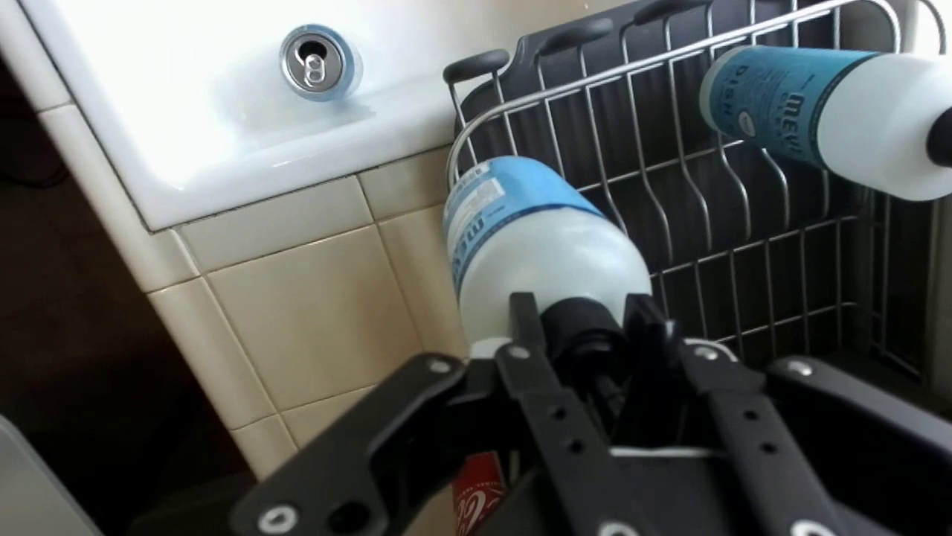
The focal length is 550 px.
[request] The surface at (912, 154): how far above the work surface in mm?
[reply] Around 233 mm
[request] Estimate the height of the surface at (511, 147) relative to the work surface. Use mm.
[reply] Around 53 mm
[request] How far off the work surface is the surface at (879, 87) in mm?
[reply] Around 211 mm
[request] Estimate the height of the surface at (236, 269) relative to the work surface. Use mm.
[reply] Around 0 mm
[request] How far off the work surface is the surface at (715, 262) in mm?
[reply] Around 55 mm
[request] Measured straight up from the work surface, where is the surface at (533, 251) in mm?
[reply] Around 285 mm
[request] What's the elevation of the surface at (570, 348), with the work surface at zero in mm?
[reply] Around 322 mm
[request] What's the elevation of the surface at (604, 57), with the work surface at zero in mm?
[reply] Around 51 mm
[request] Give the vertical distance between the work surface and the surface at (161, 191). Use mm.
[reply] Around 0 mm
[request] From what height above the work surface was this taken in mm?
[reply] Around 448 mm
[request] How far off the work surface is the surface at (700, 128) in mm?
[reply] Around 53 mm
